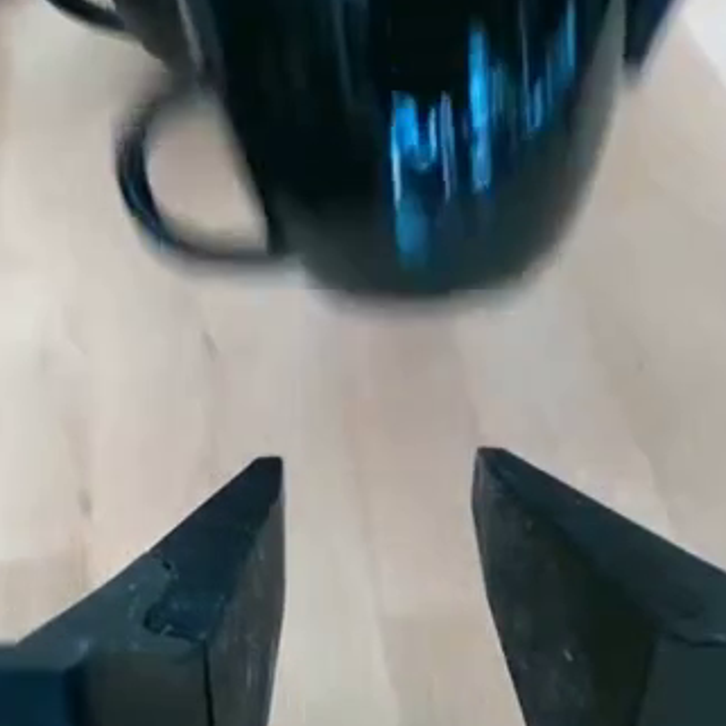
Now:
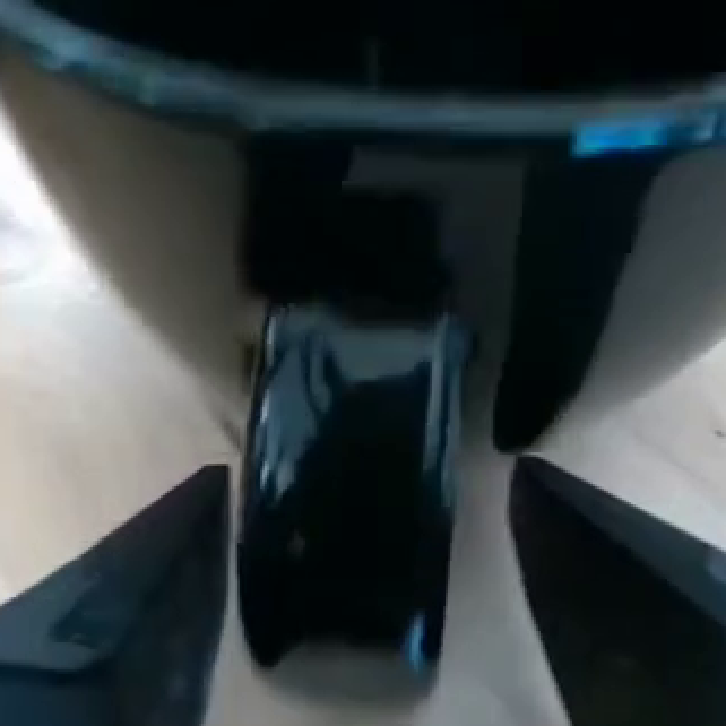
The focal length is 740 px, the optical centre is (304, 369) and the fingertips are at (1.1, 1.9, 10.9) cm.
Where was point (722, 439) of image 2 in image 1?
[644, 376]
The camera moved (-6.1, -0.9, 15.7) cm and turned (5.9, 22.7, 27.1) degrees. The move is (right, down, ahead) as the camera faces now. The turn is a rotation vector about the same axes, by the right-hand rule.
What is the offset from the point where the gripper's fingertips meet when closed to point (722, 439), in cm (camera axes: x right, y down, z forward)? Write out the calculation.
Same point in image 1: (644, 376)
Lens distortion: small
With the camera's turn undone = (644, 376) rotated by (-5.9, -22.7, -27.1) degrees = (325, 370)
Parallax in x = 325 - 722 = -397 px
Pixels from centre = 325 - 304 = 21 px
Depth = (focal length · move right - pixels from centre · move ahead) / parallax = (740 · (-6.1) - 21 · 15.7) / (-397) = (-4514 - 329.7) / (-397) = -4843.7 / (-397) = 12.2 cm
Right of the camera = (x - centre x) · depth / focal length = (722 - 304) · 12.2 / 740 = 6.9 cm
Down from the camera = (y - centre y) · depth / focal length = (439 - 369) · 12.2 / 740 = 1.2 cm
From the fingertips = (right, down, depth) - fingertips = (6.9, 1.2, 12.2) - (1.1, 1.9, 10.9) = (5.8, -0.7, 1.3) cm
Between the fingers? no
